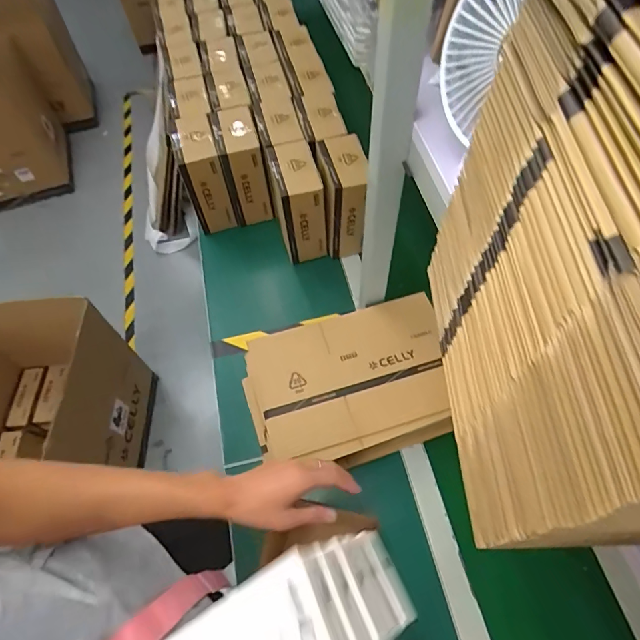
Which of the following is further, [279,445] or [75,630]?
[279,445]

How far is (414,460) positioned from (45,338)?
1292 millimetres

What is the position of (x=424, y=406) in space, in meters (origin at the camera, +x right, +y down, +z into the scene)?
(0.166, 0.138, 0.703)

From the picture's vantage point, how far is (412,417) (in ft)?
2.292

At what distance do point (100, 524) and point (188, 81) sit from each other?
1.056 metres

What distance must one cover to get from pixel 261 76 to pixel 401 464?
0.866 metres

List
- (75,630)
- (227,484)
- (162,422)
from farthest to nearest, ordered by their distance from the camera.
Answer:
(162,422), (227,484), (75,630)

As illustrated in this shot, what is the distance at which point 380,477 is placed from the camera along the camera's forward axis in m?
0.750

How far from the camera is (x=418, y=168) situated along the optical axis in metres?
0.520

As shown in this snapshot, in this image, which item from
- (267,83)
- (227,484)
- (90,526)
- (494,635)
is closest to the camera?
(90,526)

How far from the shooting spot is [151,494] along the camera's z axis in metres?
0.441

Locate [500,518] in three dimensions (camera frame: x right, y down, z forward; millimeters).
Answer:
(97, 107, 238)

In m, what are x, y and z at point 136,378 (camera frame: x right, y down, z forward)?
(-0.632, 0.200, 1.509)

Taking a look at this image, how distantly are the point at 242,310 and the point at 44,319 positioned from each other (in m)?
0.618

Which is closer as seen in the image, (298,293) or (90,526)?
(90,526)

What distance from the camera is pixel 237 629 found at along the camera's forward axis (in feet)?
0.980

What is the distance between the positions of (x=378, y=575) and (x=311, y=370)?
1.341 ft

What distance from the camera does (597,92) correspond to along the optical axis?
15.3cm

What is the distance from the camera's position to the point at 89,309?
4.200ft

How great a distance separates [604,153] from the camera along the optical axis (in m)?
0.151

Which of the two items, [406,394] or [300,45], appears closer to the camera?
[406,394]

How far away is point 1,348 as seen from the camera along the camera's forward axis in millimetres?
1507

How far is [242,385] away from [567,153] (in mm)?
717
